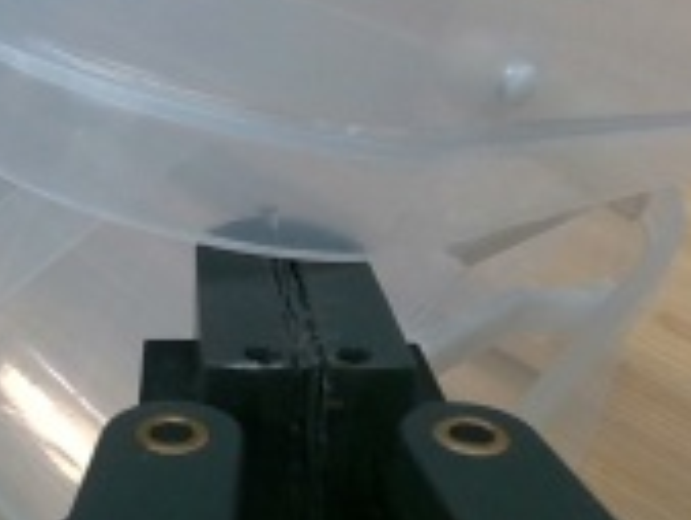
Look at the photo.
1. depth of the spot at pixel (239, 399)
I'd estimate 82 mm.
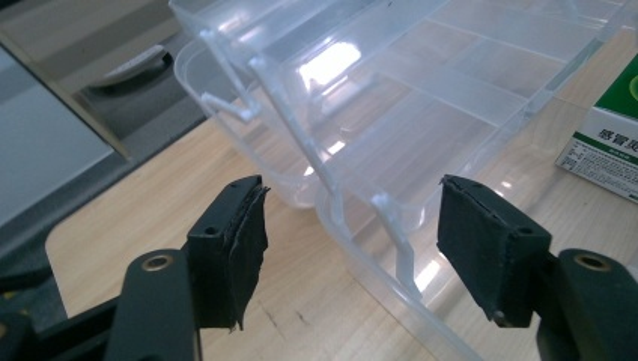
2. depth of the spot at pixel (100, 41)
I'd estimate 1089 mm.
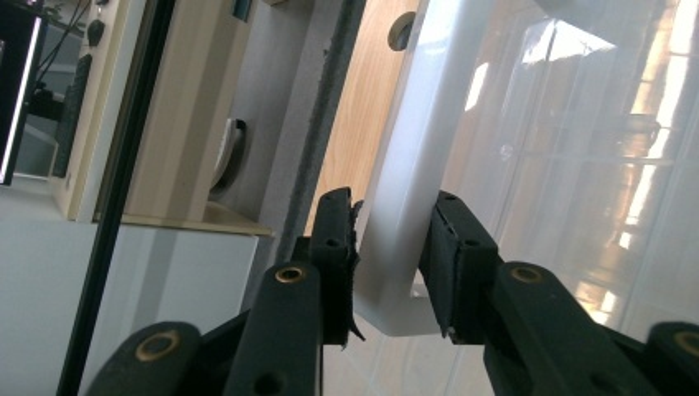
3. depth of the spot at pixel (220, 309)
I'd estimate 1450 mm.
